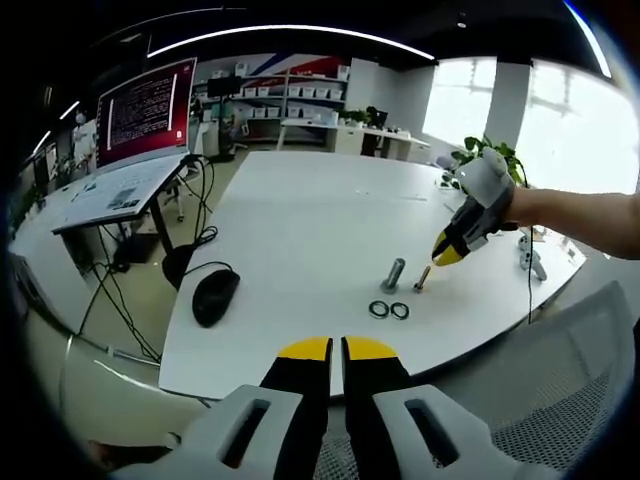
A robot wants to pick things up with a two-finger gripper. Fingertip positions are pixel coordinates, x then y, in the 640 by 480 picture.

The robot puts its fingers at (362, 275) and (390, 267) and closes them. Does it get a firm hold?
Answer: No

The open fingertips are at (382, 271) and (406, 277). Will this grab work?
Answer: Yes

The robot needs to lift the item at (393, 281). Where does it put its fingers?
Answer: [[384, 270], [404, 279]]

